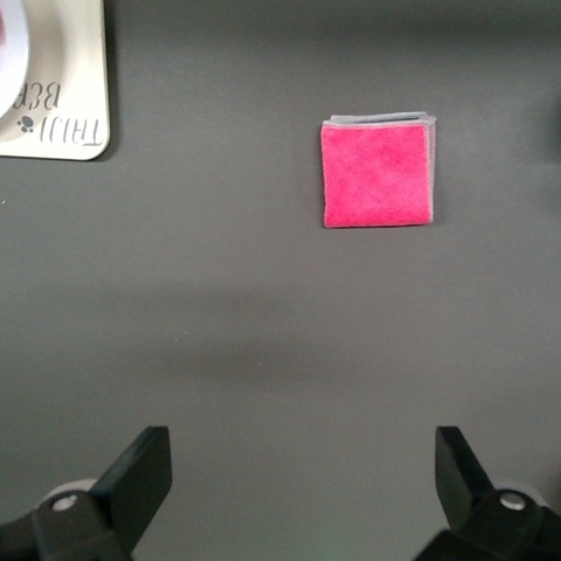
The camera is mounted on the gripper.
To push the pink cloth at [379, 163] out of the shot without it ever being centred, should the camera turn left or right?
left
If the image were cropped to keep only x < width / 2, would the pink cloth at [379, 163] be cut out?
yes
